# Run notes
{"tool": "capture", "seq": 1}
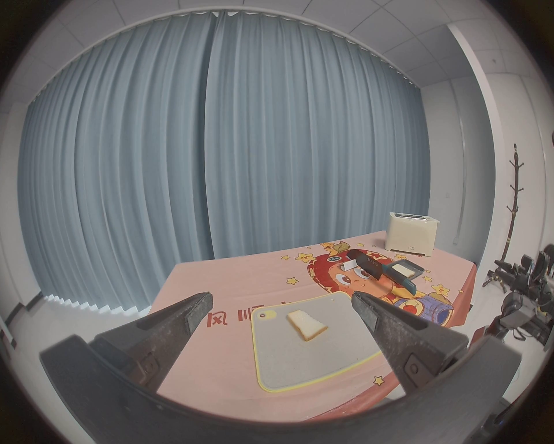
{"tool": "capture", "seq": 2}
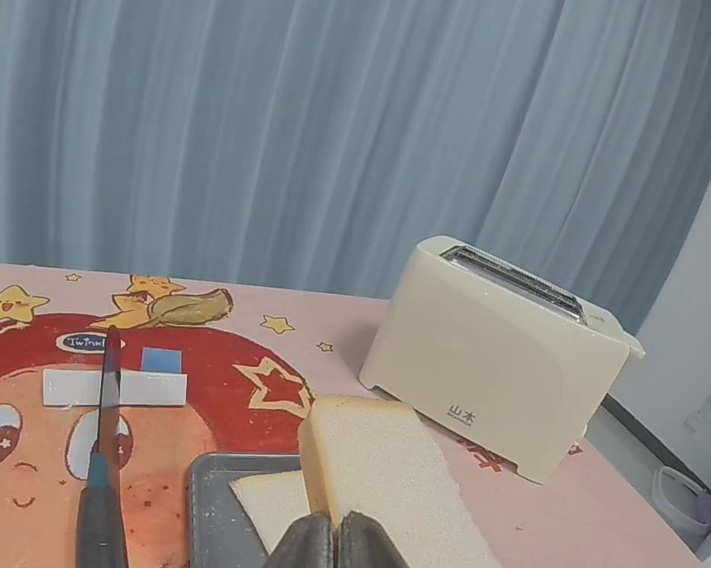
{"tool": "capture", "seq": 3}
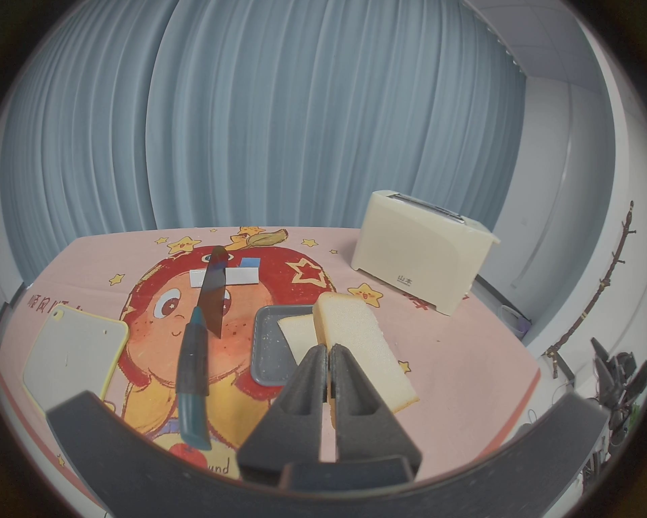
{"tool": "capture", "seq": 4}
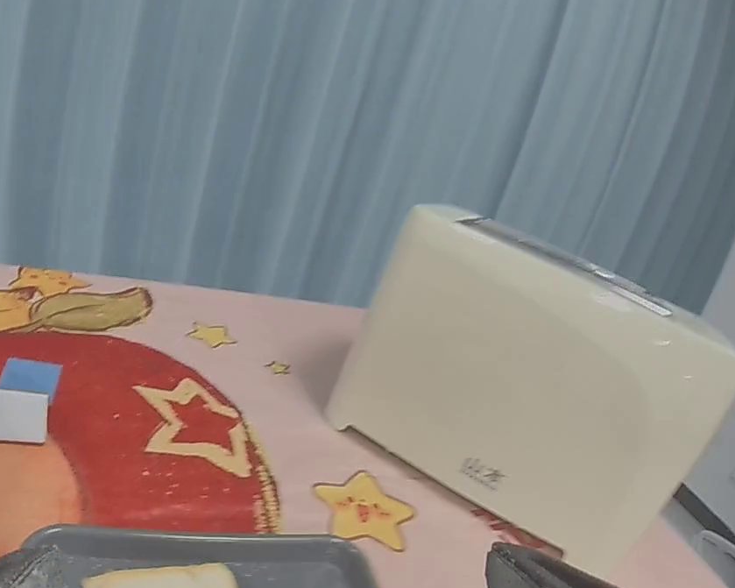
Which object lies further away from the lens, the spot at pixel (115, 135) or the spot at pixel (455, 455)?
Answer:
The spot at pixel (115, 135) is farther.
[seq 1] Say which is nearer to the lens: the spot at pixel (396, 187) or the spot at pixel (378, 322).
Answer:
The spot at pixel (378, 322) is closer to the camera.
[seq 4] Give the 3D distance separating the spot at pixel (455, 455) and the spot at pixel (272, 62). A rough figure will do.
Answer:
approx 83 cm
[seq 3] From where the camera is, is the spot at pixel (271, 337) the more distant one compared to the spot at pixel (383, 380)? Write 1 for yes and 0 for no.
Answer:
1
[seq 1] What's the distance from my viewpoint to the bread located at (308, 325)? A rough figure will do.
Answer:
Its depth is about 27 cm.
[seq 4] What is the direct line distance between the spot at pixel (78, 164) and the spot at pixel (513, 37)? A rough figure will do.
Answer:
Straight line: 104 cm.
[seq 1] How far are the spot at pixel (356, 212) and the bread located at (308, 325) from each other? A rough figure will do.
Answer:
My estimate is 139 cm.
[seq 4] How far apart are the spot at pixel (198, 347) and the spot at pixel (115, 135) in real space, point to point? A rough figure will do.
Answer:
I get 64 cm.
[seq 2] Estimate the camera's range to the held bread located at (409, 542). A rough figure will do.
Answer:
It's roughly 8 cm from the lens.
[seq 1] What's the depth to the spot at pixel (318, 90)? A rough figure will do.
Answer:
103 cm or so.
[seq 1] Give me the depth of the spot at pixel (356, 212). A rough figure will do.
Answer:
The camera is 142 cm from the spot at pixel (356, 212).
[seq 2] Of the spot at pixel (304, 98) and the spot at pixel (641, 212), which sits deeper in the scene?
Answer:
It's the spot at pixel (641, 212).
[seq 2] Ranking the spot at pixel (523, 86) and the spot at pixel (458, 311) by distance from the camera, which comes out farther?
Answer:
The spot at pixel (523, 86) is deeper.
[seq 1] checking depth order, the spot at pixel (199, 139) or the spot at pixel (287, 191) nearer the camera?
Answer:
the spot at pixel (199, 139)
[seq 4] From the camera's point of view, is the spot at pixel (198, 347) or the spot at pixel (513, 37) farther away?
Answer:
Looks like the spot at pixel (513, 37).
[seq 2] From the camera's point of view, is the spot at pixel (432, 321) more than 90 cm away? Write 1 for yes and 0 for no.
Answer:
0
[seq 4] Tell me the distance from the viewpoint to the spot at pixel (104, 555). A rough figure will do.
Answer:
15 cm from the camera.
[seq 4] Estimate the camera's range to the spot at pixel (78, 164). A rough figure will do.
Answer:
About 75 cm.
